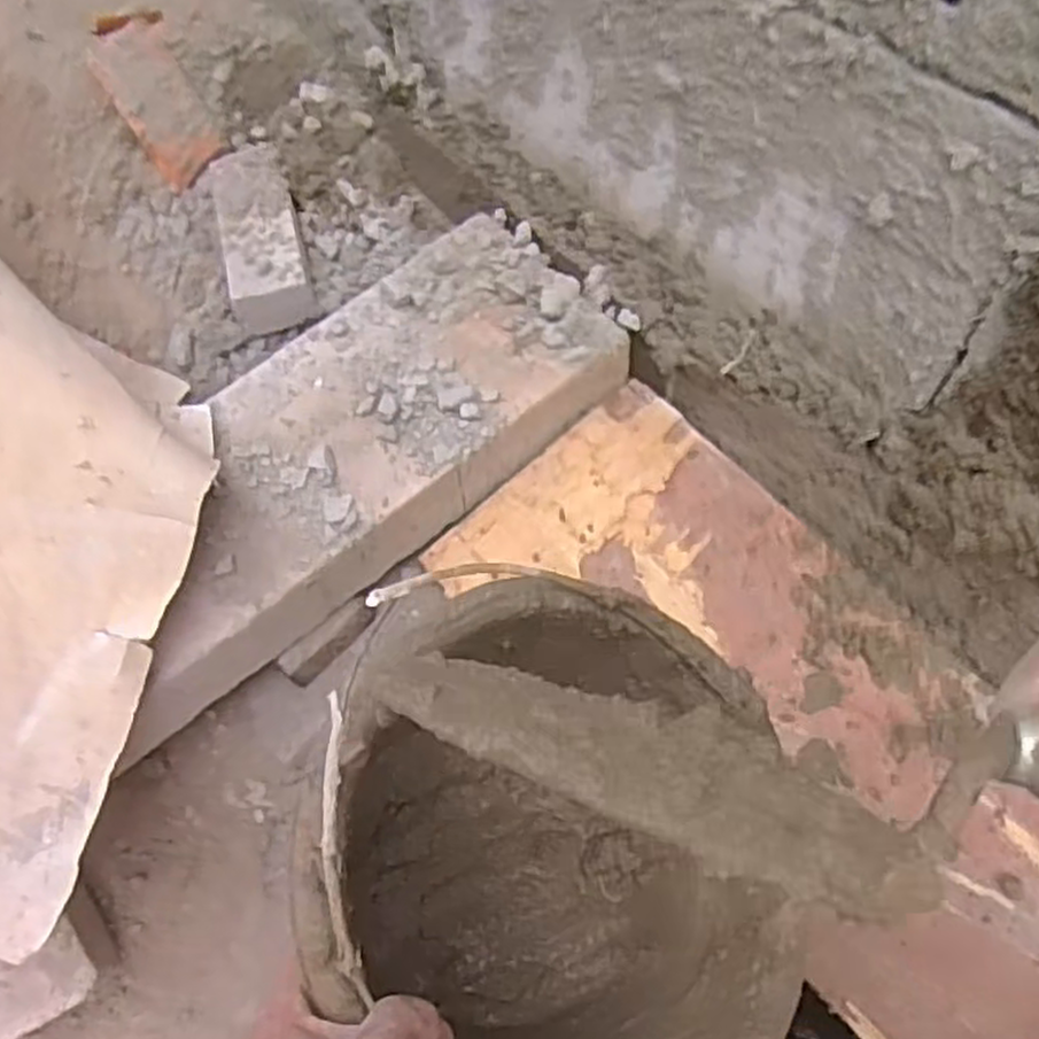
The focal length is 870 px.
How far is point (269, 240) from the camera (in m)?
0.85
